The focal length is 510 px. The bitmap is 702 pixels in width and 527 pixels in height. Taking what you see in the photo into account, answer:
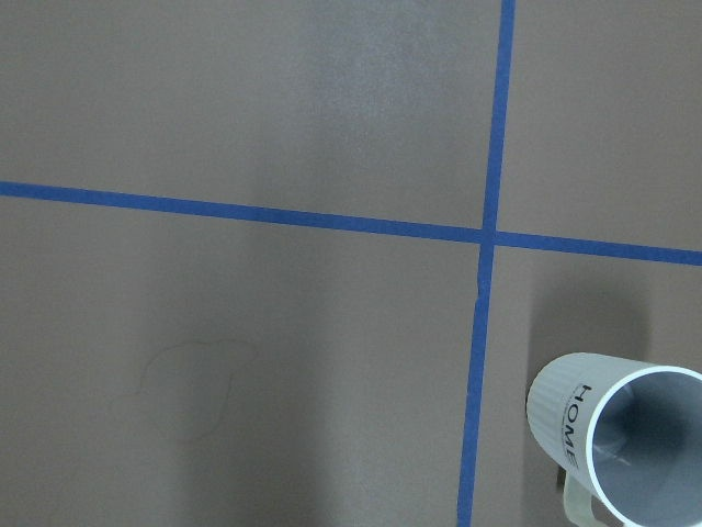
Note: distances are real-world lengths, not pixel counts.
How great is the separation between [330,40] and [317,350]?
0.220 m

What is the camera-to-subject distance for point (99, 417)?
0.345m

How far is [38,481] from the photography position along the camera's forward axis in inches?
13.46

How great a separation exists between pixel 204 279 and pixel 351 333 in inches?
4.26

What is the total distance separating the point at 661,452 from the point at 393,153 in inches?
9.99

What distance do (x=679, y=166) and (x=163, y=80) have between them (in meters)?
0.369

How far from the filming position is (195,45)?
0.363 meters

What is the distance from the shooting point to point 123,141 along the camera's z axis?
1.175ft

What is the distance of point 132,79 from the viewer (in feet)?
1.185

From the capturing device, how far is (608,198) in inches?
13.92

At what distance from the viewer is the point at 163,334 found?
1.144 feet

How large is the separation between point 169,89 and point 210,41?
45 millimetres

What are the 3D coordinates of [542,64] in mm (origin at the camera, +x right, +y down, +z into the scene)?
(135, -140, 360)

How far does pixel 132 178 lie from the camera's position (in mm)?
356

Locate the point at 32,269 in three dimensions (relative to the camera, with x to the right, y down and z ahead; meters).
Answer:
(-0.223, 0.005, 0.352)

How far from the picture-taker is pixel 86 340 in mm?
349

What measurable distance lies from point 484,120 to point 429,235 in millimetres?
91

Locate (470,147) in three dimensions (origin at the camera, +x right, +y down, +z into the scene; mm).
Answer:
(83, -80, 356)
